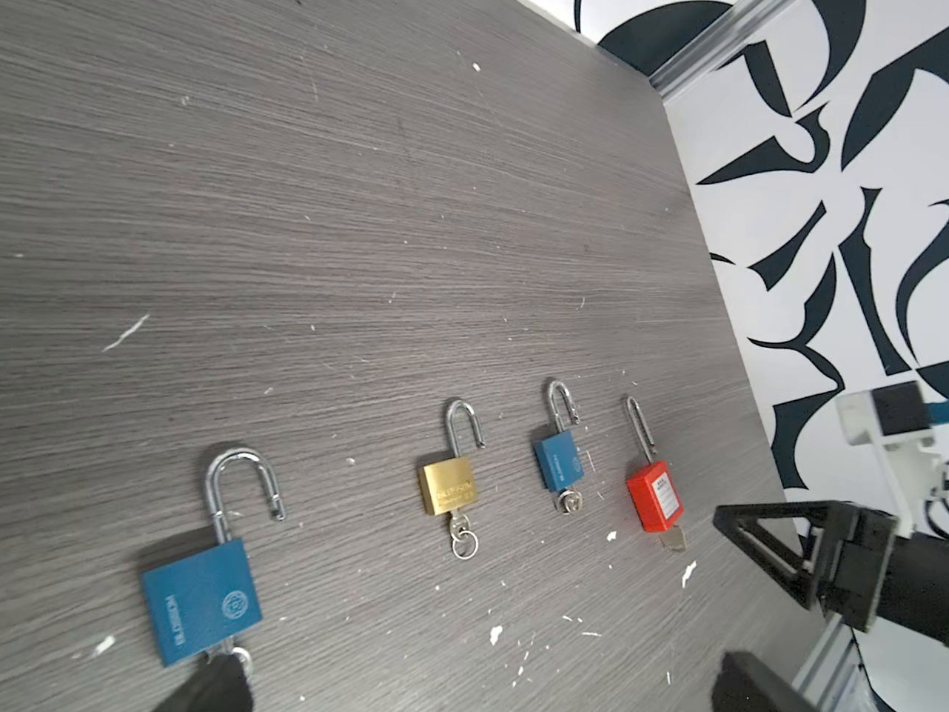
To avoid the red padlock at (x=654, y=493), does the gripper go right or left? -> left
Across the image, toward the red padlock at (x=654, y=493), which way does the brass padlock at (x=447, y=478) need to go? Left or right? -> right
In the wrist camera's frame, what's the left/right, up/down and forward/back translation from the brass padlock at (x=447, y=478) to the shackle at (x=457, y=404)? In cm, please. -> right by 0.5 centimeters / up by 4.1 centimeters / forward by 2.8 centimeters
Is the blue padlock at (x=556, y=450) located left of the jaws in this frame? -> no
